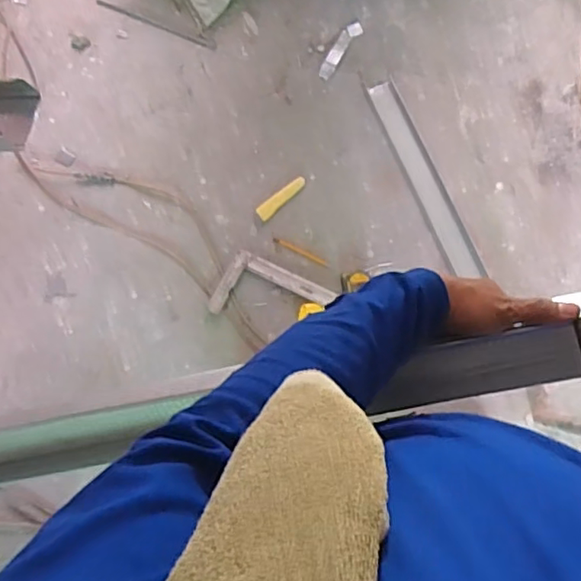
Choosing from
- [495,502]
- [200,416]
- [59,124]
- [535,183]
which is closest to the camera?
[495,502]

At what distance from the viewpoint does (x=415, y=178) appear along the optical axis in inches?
52.00

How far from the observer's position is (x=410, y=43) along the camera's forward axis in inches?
53.76

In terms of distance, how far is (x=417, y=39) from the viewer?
136.7 cm

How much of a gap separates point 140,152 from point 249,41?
37.0cm

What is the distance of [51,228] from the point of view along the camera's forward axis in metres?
1.378

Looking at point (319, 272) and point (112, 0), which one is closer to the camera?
point (319, 272)

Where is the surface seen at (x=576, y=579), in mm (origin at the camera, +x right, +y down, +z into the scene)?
(113, 113, 226)

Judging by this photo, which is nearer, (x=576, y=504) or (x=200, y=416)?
(x=576, y=504)

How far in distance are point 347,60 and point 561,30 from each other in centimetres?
51.2

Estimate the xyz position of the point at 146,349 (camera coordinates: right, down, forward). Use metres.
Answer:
(-0.316, 0.129, 1.338)

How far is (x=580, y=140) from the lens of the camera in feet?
4.274

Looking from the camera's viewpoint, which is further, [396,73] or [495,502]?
[396,73]

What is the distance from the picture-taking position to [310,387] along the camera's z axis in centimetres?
29.6

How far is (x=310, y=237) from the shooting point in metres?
1.339

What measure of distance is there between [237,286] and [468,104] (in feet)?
2.237

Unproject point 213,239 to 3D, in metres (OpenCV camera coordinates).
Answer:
(-0.172, -0.117, 1.347)

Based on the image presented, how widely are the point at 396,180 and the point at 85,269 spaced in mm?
727

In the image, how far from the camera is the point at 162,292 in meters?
1.344

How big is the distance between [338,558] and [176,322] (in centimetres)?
119.5

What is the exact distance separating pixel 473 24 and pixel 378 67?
253 millimetres

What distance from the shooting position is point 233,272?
52.17 inches

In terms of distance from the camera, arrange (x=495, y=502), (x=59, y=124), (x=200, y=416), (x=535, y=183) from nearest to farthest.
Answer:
(x=495, y=502)
(x=200, y=416)
(x=535, y=183)
(x=59, y=124)
